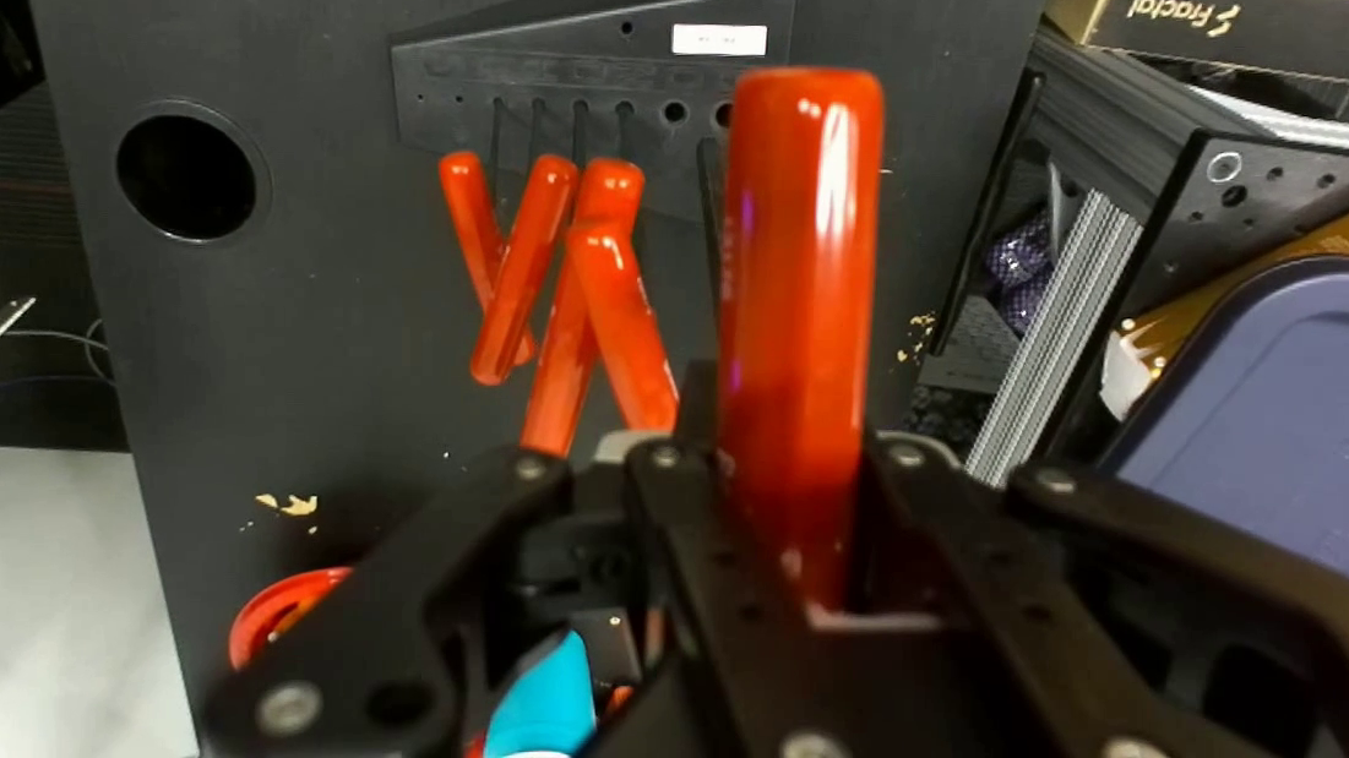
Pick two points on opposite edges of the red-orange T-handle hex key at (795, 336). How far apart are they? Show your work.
Real size ≈ 2.0 cm
Edge pixels: (721, 332), (868, 341)
Size in pixels = √((868 - 721)² + (341 - 332)²) = 147 px
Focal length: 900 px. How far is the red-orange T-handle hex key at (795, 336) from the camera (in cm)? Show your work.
Distance = focal length × real size / size in pixels = 900 × 2.0 / 147 = 12.2 cm
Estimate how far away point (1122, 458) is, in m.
0.429
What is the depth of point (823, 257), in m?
0.121
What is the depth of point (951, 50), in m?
0.457
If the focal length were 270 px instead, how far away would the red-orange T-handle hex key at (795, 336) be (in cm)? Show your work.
Distance = focal length × real size / size in pixels = 270 × 2.0 / 147 = 3.7 cm
